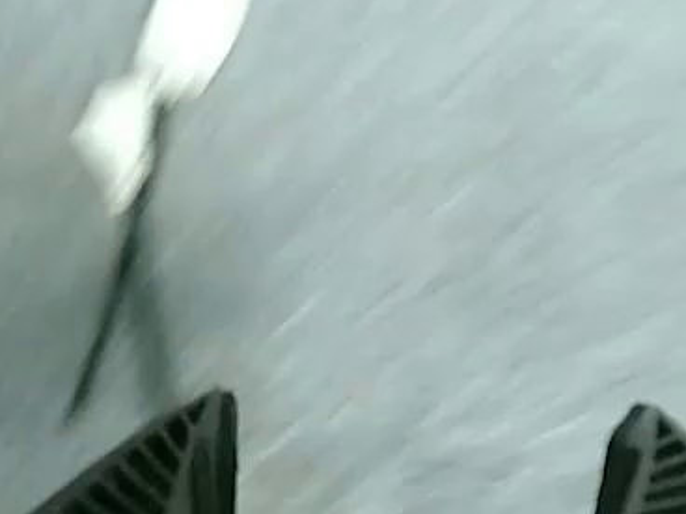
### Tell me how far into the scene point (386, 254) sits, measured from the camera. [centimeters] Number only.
30.6

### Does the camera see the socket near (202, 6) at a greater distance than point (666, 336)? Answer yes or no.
yes

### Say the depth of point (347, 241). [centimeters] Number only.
30.8

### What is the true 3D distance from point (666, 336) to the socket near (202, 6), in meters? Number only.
0.219

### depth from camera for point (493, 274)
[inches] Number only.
11.9

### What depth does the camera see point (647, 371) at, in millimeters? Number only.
288

